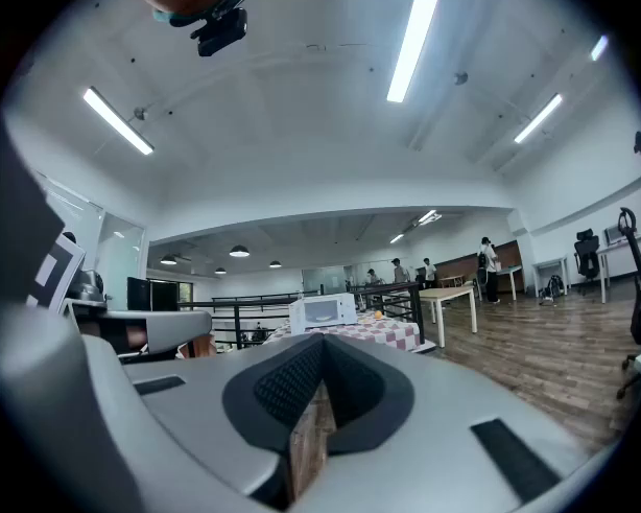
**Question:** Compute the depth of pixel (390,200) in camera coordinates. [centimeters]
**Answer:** 225.7 centimeters

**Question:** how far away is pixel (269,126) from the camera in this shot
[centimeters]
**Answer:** 198.8 centimeters

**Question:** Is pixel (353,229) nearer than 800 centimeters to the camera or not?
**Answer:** yes

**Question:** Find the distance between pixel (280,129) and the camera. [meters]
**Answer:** 2.058 meters

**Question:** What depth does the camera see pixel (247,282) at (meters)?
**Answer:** 5.694 meters

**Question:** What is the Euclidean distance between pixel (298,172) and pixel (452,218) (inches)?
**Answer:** 213.3 inches

